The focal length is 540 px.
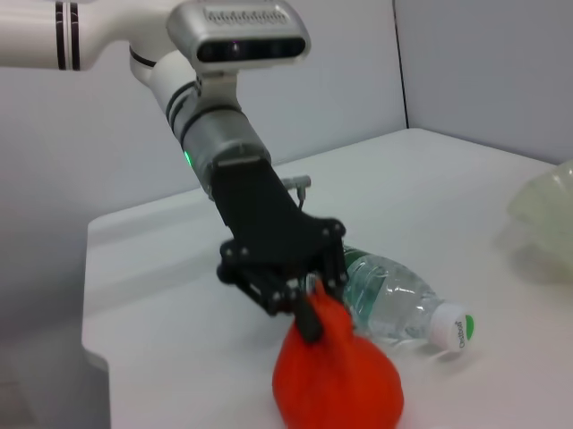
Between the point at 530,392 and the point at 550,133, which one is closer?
the point at 530,392

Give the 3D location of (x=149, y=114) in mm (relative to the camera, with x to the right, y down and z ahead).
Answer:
(-227, -160, 860)

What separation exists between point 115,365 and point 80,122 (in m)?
0.472

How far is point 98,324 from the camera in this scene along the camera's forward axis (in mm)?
550

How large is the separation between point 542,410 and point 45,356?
824mm

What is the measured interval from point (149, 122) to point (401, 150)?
0.410m

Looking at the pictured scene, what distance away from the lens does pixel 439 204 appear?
0.666 meters

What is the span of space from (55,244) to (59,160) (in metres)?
0.137

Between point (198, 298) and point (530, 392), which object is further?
point (198, 298)

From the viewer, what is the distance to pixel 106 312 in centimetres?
57.2

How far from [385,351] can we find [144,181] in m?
0.588

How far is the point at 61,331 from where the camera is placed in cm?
91.7

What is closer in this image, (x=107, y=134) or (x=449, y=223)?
(x=449, y=223)

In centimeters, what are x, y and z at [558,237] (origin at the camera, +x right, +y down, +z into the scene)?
(24.6, 2.0, 50.6)

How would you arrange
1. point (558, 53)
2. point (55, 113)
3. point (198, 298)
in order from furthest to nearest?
1. point (55, 113)
2. point (558, 53)
3. point (198, 298)

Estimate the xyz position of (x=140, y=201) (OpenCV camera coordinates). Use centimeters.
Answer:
(-25.2, -2.3, 89.9)

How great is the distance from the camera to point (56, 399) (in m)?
0.956

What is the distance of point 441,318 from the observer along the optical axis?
14.83 inches

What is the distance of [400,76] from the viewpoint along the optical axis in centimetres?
100.6

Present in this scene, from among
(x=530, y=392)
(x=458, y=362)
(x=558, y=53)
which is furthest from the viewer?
(x=558, y=53)

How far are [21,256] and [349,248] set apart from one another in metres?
0.612

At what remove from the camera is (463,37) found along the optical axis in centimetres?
81.1

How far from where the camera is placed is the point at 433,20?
86.2 cm
